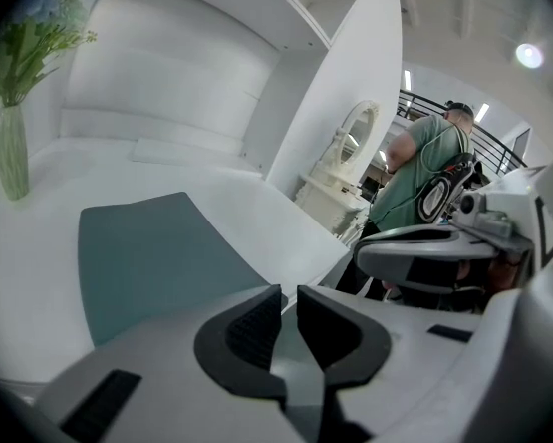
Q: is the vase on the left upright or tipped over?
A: The vase is standing upright.
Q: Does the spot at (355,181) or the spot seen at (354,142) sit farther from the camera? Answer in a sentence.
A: That's the spot at (355,181).
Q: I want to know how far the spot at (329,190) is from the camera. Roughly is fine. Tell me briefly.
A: Approximately 1007 mm.
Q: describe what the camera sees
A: A wrist camera view shows a dark gripper over a white surface with a grey-green mat and a vase of flowers, with a person in a green shirt and cap, a white oval mirror and other equipment to the right.
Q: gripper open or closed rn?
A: Slightly open
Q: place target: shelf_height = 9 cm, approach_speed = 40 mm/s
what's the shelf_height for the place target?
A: 9 cm
